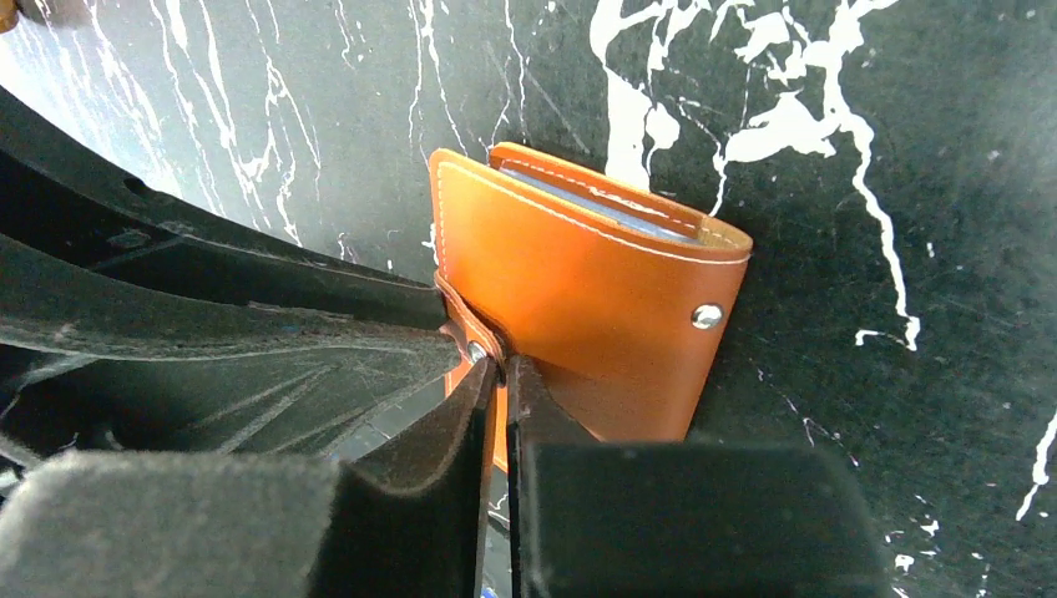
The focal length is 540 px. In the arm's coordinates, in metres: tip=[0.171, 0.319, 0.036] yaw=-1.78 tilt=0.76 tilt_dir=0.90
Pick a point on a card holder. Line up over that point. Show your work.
Card holder: pixel (586, 287)
Where the gripper would land: (550, 332)
Error right in the picture ≈ 0.023 m
Error up in the picture ≈ 0.032 m
Picture right, in the arm's axes = (cos(yaw), sin(yaw)) = (cos(-1.78), sin(-1.78)) = (-0.208, -0.978)
Picture up, in the arm's axes = (-sin(yaw), cos(yaw)) = (0.978, -0.208)
Move = error right × picture right + error up × picture up = 0.023 × (-0.208, -0.978) + 0.032 × (0.978, -0.208) = (0.027, -0.029) m
Target = tip + move = (0.171, 0.319) + (0.027, -0.029) = (0.198, 0.290) m
Distance to move = √(0.027² + (-0.029)²) = 0.040 m
Lined up before moving (within 0.02 m)? 0.040 ≥ 0.02, so no
